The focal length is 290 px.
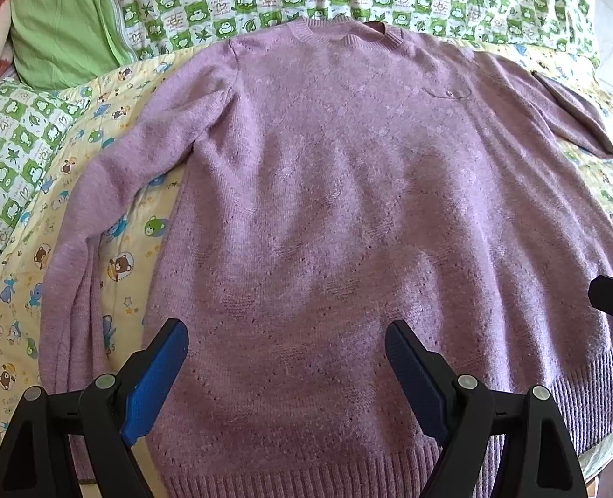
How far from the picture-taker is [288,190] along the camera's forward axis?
9.53 inches

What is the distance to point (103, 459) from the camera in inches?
1.50

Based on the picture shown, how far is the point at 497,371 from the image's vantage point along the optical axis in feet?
0.44

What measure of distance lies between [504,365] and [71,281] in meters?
0.31

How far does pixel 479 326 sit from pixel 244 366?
14.9 centimetres

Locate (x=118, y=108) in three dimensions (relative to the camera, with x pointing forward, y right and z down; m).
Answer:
(0.320, -0.274, -0.208)

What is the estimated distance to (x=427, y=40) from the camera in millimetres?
364

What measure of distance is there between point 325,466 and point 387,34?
0.51 m

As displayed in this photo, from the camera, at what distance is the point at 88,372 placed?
0.489 ft

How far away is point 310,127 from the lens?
0.28 meters

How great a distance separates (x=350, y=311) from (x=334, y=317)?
0.035ft

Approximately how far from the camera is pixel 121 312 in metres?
0.19

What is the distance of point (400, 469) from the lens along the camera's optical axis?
0.390 feet

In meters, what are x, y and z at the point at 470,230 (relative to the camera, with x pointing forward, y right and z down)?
(0.193, 0.125, -0.013)

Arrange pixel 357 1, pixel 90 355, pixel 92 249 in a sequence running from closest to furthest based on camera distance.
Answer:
1. pixel 90 355
2. pixel 92 249
3. pixel 357 1

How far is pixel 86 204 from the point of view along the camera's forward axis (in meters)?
0.20

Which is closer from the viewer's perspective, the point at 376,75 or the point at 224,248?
the point at 224,248

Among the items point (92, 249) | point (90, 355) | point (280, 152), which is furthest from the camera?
point (280, 152)

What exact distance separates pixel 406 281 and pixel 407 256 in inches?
0.92

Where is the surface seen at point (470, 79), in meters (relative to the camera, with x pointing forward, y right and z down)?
(0.318, 0.247, -0.245)

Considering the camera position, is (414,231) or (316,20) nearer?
(414,231)

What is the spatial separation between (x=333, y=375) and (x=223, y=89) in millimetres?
291

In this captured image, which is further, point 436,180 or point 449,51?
point 449,51
